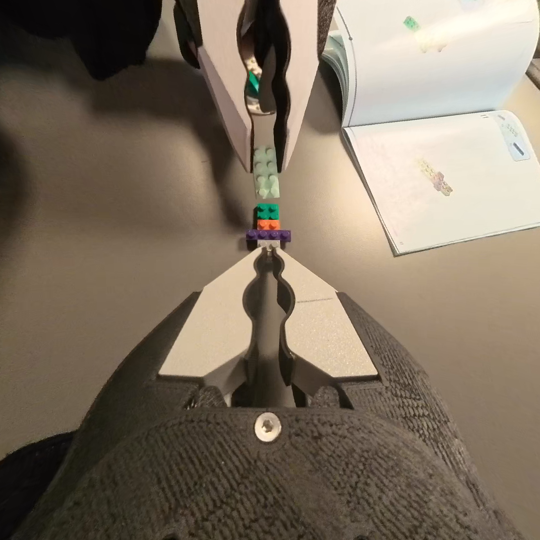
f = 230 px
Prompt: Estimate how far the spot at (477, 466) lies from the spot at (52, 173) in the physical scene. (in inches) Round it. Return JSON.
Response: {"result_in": 13}

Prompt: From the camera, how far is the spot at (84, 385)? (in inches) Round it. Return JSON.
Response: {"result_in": 5}

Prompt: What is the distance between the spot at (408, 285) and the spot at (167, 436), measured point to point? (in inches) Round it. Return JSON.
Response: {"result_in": 7}

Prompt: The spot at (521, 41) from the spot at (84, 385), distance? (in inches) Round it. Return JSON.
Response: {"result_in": 16}

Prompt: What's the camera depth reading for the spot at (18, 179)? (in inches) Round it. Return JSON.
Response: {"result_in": 7}

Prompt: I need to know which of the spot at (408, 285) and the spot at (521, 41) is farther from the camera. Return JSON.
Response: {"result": "spot at (521, 41)"}

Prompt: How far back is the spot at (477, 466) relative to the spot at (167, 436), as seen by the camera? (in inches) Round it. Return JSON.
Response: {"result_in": 3}

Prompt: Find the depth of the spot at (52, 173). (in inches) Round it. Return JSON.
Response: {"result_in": 7}

